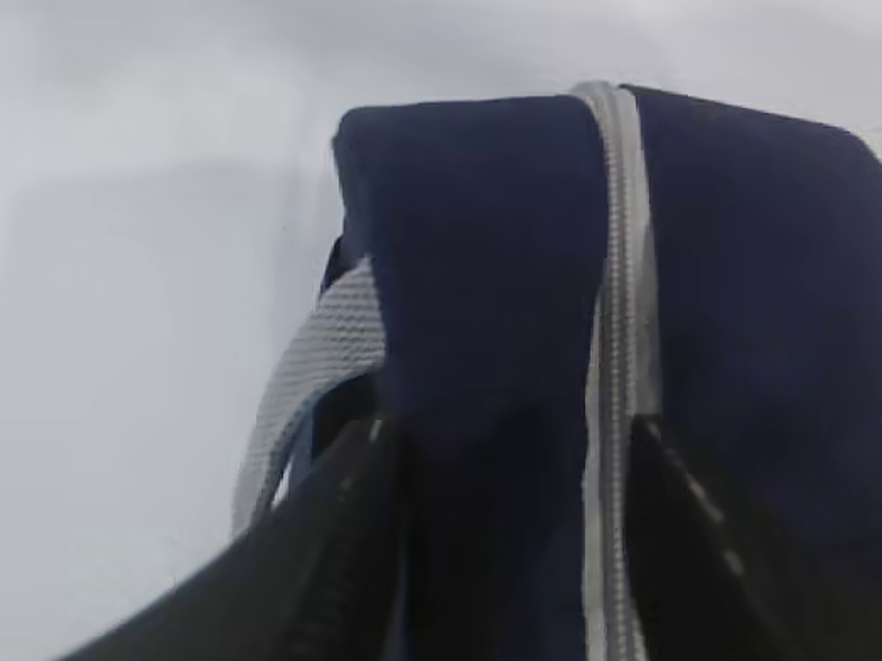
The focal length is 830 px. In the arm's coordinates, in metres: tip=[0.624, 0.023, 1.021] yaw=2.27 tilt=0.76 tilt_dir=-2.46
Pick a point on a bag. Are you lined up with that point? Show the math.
Bag: pixel (646, 516)
Where the gripper would land if lowered straight down: (498, 567)
Gap right in the image: about 0.016 m
Gap up in the image: about -0.003 m
Image right, in the arm's axes = (cos(yaw), sin(yaw)) = (cos(2.27), sin(2.27)) = (-0.644, 0.765)
Image up, in the arm's axes = (-sin(yaw), cos(yaw)) = (-0.765, -0.644)
Move = gap right * image right + gap up * image up = 0.016 * (-0.644, 0.765) + (-0.003) * (-0.765, -0.644) = (-0.008, 0.014) m
New position = tip + move = (0.624, 0.023) + (-0.008, 0.014) = (0.616, 0.037) m
Length of the move = sqrt((-0.008)^2 + 0.014^2) = 0.016 m
Lined up (within 0.02 m)? 0.016 < 0.02, so yes
